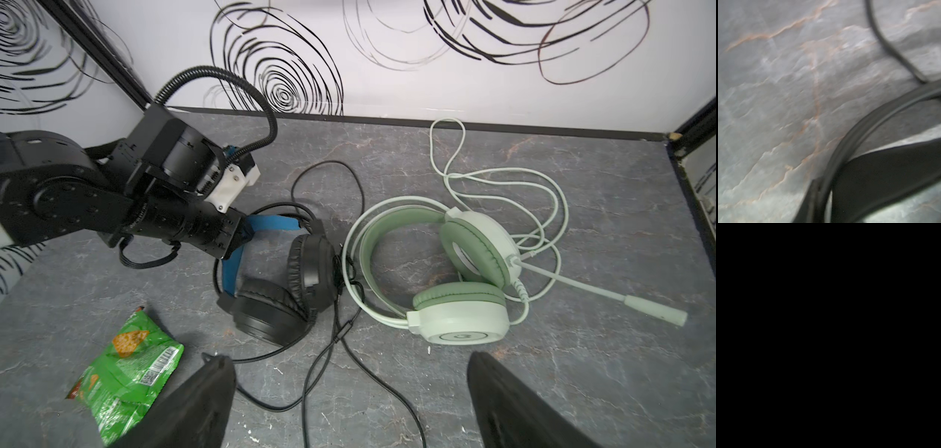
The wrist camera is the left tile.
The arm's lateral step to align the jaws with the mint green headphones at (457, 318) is 112 millimetres to the right.
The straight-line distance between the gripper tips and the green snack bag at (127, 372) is 392 millimetres.
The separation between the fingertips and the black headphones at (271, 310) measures 211 millimetres.
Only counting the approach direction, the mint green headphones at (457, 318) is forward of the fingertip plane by 124 millimetres.
